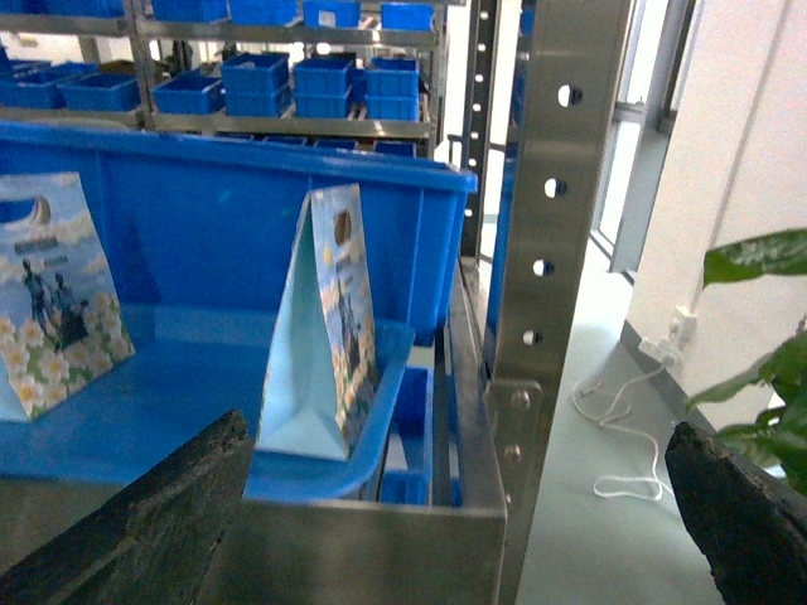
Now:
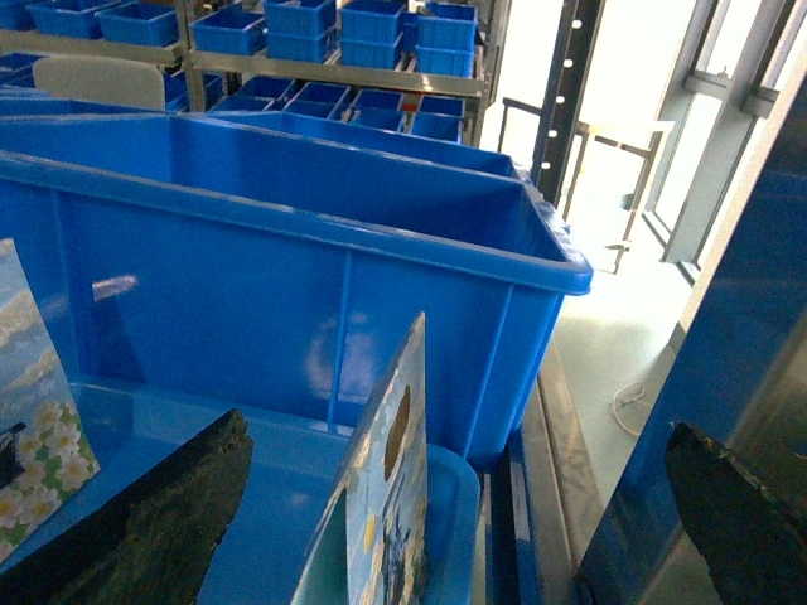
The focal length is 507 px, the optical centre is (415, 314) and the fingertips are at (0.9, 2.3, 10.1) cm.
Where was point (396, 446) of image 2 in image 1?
[342, 234]
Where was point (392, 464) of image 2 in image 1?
[341, 240]
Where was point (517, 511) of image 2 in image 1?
[446, 358]
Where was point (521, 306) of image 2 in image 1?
[432, 208]
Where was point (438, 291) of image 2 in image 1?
[373, 201]
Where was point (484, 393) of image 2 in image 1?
[415, 277]
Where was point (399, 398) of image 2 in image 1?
[340, 208]
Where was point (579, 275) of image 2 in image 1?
[468, 178]
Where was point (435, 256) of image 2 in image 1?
[369, 172]
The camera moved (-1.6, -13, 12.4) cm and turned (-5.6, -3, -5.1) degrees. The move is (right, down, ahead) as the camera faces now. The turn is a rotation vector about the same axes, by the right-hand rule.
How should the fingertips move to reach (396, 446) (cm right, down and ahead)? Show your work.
Match in image 1: (342, 234)
Lens distortion: small
Without the rotation = (342, 234) rotated by (5.6, 3, 5.1) degrees = (377, 178)
Parallax in y = 178 - 446 = -268 px
Pixels from centre = 178 - 314 = -136 px
Depth = (focal length * move down - pixels from centre * move ahead) / parallax = (507 * (-13) - (-136) * 12.4) / (-268) = (-6591 - (-1686.4)) / (-268) = -4904.6 / (-268) = 18.3 cm
Right of the camera = (x - centre x) * depth / focal length = (396 - 415) * 18.3 / 507 = -0.7 cm
Down from the camera = (y - centre y) * depth / focal length = (446 - 314) * 18.3 / 507 = 4.8 cm
Offset = (right, down, depth) - fingertips = (-0.7, 4.8, 18.3) - (0.9, 2.3, 10.1) = (-1.6, 2.5, 8.2) cm
Is that point where the fingertips would close? no
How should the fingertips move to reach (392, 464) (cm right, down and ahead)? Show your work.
Match in image 1: (341, 240)
Lens distortion: small
Without the rotation = (341, 240) rotated by (5.6, 3, 5.1) degrees = (376, 184)
Parallax in y = 184 - 464 = -280 px
Pixels from centre = 184 - 314 = -130 px
Depth = (focal length * move down - pixels from centre * move ahead) / parallax = (507 * (-13) - (-130) * 12.4) / (-280) = (-6591 - (-1612)) / (-280) = -4979 / (-280) = 17.8 cm
Right of the camera = (x - centre x) * depth / focal length = (392 - 415) * 17.8 / 507 = -0.8 cm
Down from the camera = (y - centre y) * depth / focal length = (464 - 314) * 17.8 / 507 = 5.3 cm
Offset = (right, down, depth) - fingertips = (-0.8, 5.3, 17.8) - (0.9, 2.3, 10.1) = (-1.7, 3.0, 7.7) cm
Is that point where the fingertips would close? no
